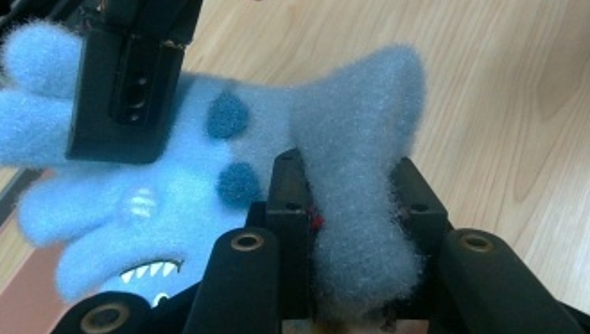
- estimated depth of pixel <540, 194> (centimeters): 22.2
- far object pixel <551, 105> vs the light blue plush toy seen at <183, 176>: pixel <551, 105>
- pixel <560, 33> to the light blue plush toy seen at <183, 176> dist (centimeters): 28.3
